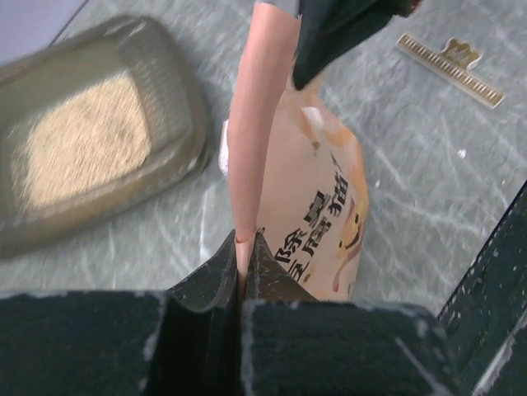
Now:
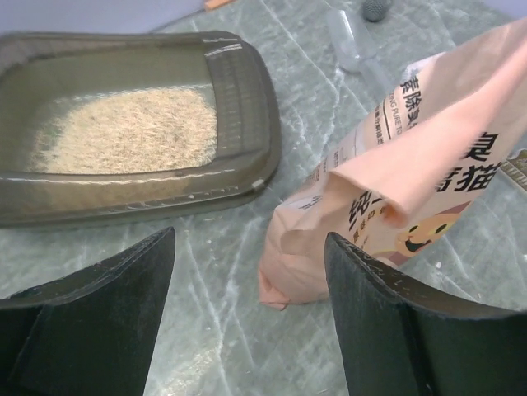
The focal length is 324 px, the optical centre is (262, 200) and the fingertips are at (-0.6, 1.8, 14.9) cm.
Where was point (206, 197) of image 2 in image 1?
[160, 188]
